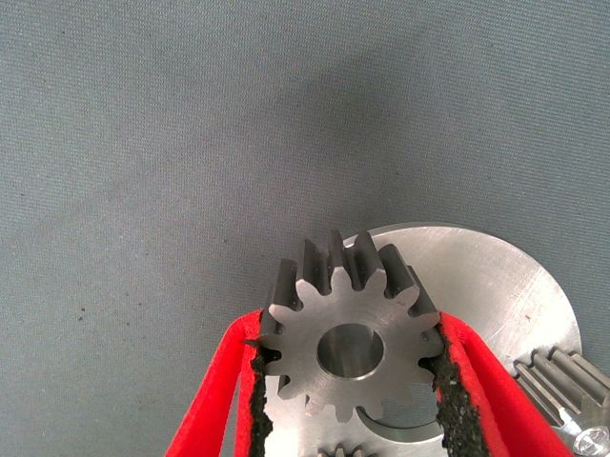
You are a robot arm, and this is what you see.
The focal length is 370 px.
* **viewer distance to the plate at (496, 277):** 14.0 centimetres.
* **camera range to the gear at (352, 347):** 9.0 centimetres.
* **distance the gear at (352, 347) to the plate at (496, 277):** 7.9 centimetres.
* **the surface at (122, 396) depth:** 15.4 centimetres.
* **the surface at (265, 264) z distance from camera:** 14.2 centimetres.
